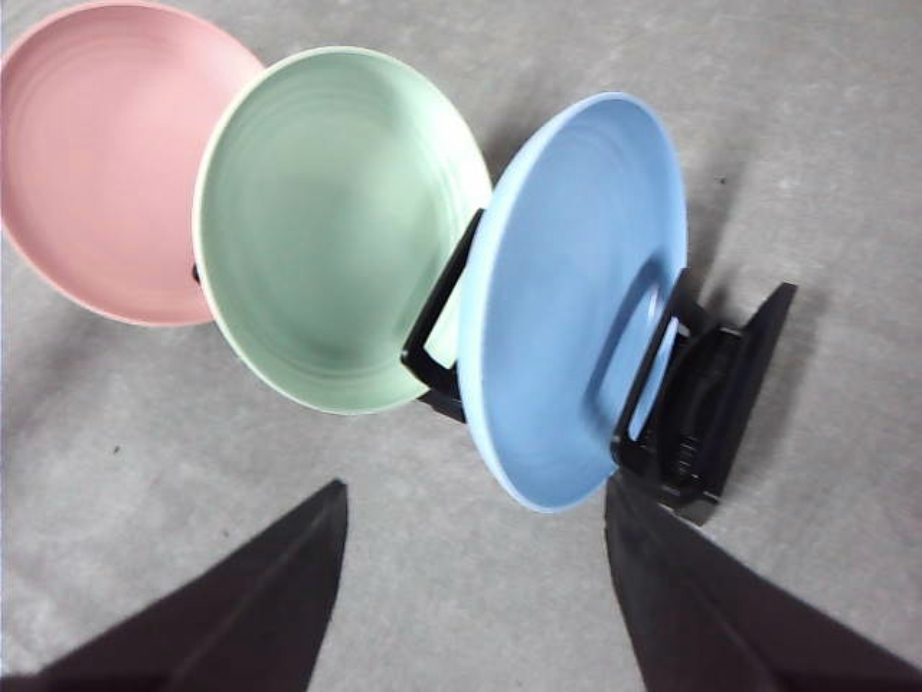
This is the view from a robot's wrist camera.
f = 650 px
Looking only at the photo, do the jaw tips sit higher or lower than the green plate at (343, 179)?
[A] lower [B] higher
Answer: [A] lower
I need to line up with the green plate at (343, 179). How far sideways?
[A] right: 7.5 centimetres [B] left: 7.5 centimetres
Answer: [B] left: 7.5 centimetres
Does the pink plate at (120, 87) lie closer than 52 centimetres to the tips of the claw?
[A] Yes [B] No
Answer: [A] Yes
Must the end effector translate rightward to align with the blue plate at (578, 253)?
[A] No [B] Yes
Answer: [B] Yes
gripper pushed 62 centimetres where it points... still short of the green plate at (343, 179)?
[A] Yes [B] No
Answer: [B] No
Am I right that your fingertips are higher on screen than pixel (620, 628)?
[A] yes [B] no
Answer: [A] yes
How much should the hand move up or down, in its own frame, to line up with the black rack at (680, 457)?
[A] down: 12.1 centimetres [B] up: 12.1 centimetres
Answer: [A] down: 12.1 centimetres
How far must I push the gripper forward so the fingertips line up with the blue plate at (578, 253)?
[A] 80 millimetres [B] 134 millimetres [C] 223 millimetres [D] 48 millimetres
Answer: [C] 223 millimetres
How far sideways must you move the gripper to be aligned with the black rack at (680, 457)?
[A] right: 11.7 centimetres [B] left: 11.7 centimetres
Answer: [A] right: 11.7 centimetres
